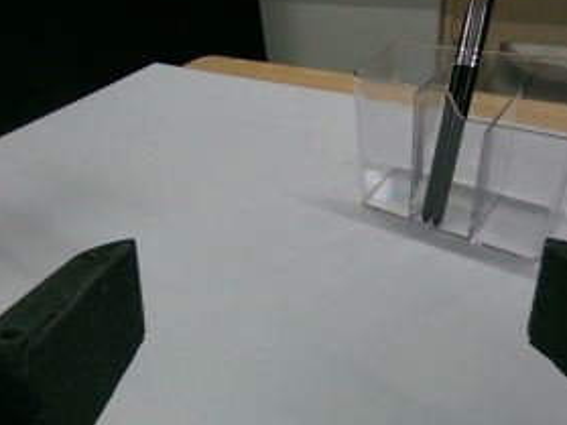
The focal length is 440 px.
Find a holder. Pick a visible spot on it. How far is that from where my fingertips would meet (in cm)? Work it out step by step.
Where the fingertips would meet: pixel (330, 255), depth ≈ 11.2 cm
Holder: pixel (539, 92), depth ≈ 26.2 cm
Forward = object depth - fingertip depth = 26.2 - 11.2 = 15.0 cm
Right of the fingertips ≈ 13.7 cm
Down from the fingertips ≈ -8.8 cm
Straight-line distance = √(forward² + right² + down²) = √(15.0² + 13.7² + (-8.8)²) = 22.1 cm
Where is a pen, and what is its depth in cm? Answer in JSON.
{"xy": [472, 41], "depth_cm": 26.7}
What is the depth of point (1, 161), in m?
0.475
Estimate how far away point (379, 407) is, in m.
0.211
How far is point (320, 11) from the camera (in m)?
1.596
